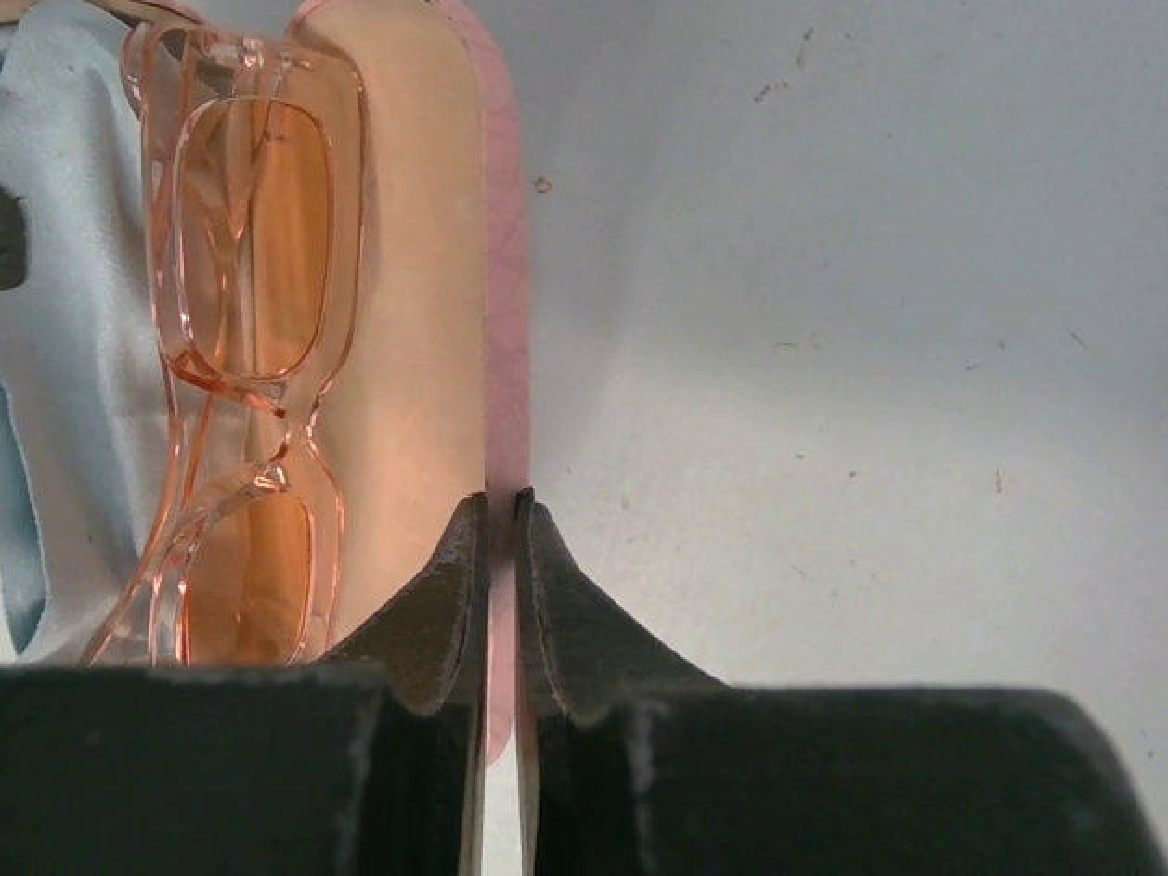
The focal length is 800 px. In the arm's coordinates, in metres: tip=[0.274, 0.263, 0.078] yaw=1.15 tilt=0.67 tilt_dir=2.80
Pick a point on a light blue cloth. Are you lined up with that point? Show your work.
Light blue cloth: at (60, 336)
Spot straight below the gripper: (520, 437)
Offset right in the image ≈ -0.083 m
Offset up in the image ≈ 0.034 m
Image right, in the arm's axes = (cos(yaw), sin(yaw)) = (cos(1.15), sin(1.15)) = (0.408, 0.913)
Image up, in the arm's axes = (-sin(yaw), cos(yaw)) = (-0.913, 0.408)
Move = offset right × image right + offset up × image up = -0.083 × (0.408, 0.913) + 0.034 × (-0.913, 0.408) = (-0.065, -0.062) m
Target = tip + move = (0.274, 0.263) + (-0.065, -0.062) = (0.209, 0.201) m
Distance to move = √((-0.065)² + (-0.062)²) = 0.090 m
Lined up (within 0.02 m)? 0.090 ≥ 0.02, so no
